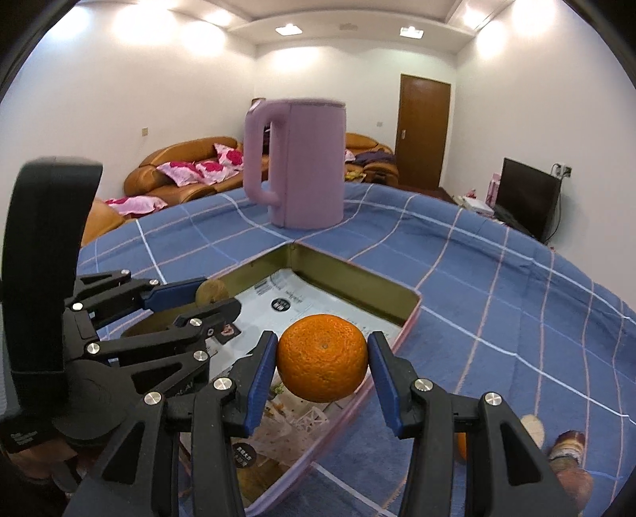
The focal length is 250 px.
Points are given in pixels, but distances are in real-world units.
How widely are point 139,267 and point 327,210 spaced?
304 millimetres

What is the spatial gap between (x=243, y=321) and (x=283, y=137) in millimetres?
266

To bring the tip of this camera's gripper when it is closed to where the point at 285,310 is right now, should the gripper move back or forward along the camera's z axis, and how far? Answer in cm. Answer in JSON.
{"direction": "forward", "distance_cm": 10.3}

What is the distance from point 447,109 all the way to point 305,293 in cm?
449.7

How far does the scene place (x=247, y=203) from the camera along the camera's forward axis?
44.2 centimetres

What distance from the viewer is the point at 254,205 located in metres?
0.448

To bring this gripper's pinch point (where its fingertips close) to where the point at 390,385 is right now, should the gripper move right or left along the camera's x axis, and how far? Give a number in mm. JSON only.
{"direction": "right", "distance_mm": 23}

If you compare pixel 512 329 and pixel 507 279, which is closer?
pixel 512 329

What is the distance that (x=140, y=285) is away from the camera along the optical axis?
0.424ft

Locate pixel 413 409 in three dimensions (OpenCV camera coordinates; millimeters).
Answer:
(29, 43, 65)

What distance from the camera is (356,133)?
3609 millimetres

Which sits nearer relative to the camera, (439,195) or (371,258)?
(371,258)

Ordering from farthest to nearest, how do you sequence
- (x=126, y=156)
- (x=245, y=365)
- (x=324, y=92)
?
(x=324, y=92) → (x=126, y=156) → (x=245, y=365)

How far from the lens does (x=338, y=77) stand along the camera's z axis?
3.135 metres

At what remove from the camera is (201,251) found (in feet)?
1.039

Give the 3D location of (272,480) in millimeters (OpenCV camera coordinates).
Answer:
(-29, 122, 103)

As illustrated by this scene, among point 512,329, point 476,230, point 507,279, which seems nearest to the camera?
point 512,329

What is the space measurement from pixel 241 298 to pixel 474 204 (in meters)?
2.118

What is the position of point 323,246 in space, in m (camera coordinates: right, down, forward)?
(0.004, -0.038, 0.343)

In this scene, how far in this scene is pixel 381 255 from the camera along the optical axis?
32.9cm

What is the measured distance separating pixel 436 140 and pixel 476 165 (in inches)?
55.63

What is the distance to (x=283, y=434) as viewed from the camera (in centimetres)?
13.3

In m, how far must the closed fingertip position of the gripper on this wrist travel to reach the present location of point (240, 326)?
0.109

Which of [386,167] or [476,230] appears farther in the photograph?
[386,167]

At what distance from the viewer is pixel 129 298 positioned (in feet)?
0.400

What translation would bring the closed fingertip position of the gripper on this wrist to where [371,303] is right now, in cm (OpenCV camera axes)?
(4.7, -0.8, 9.6)

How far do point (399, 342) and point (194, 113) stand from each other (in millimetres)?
3564
